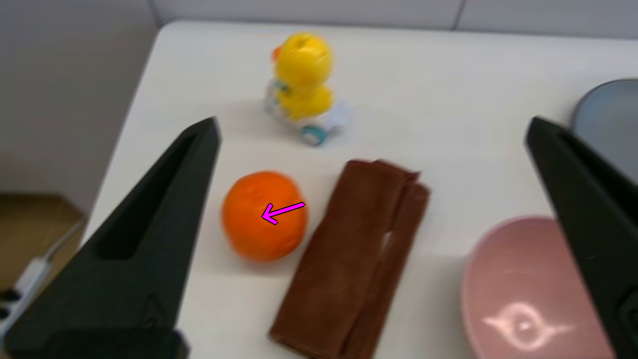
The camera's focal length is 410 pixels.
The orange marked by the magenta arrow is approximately 3 inches in width.
